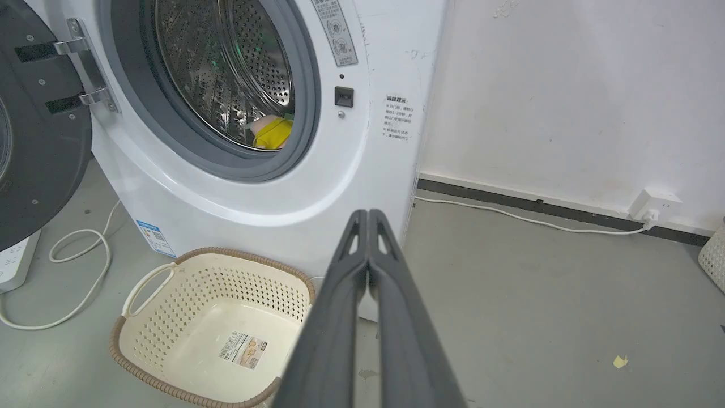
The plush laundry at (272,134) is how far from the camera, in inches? Seen from the camera, the plush laundry at (272,134) lies at a depth of 23.7 in.
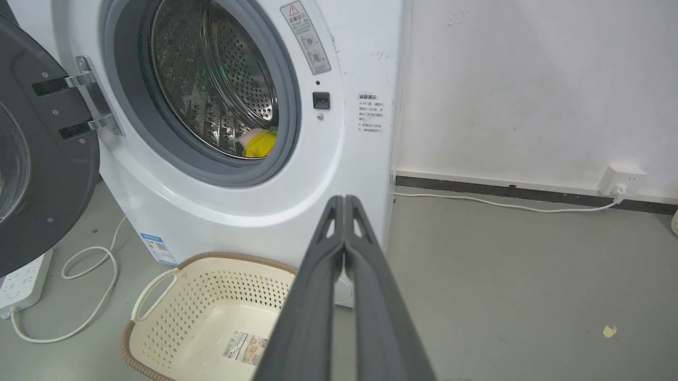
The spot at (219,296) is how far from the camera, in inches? Seen from the camera, the spot at (219,296) lies at a depth of 24.1 in.
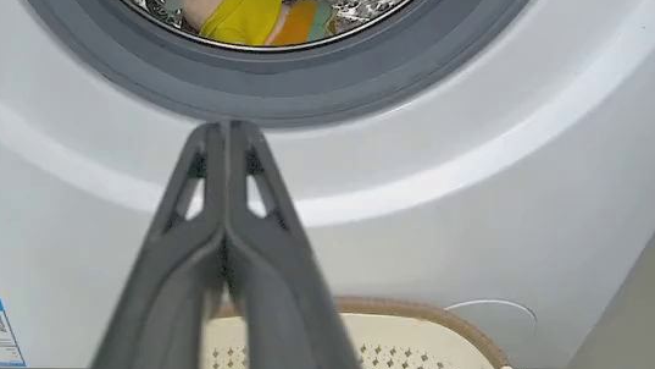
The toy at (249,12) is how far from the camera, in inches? Seen from the camera, the toy at (249,12) lies at a depth of 21.1 in.
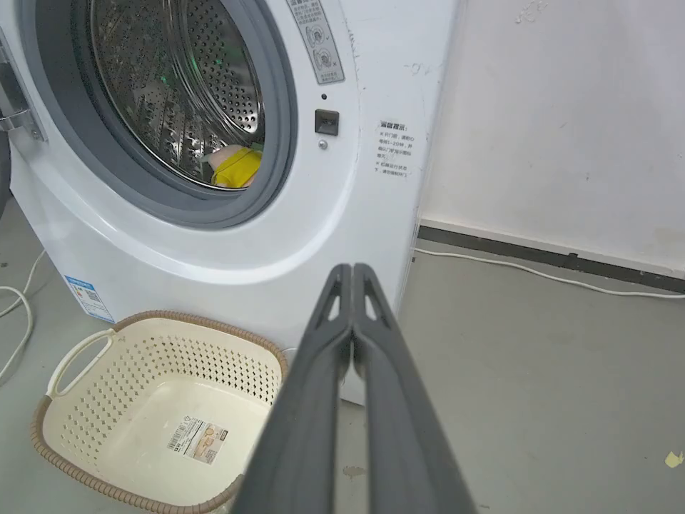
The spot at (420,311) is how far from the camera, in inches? Seen from the camera, the spot at (420,311) lies at a depth of 31.1 in.
